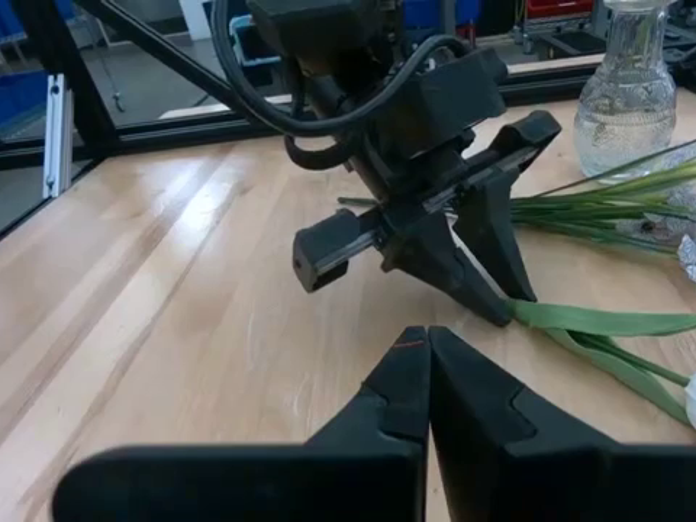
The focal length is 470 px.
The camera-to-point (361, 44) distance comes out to 0.226 m.
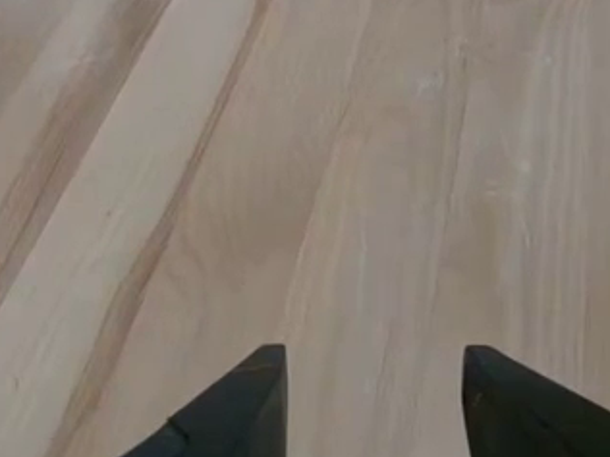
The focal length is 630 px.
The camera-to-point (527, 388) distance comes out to 0.085 m.
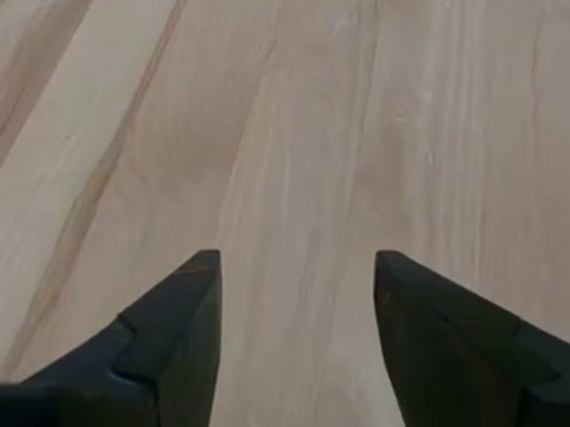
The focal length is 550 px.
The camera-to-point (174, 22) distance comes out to 0.251 m.
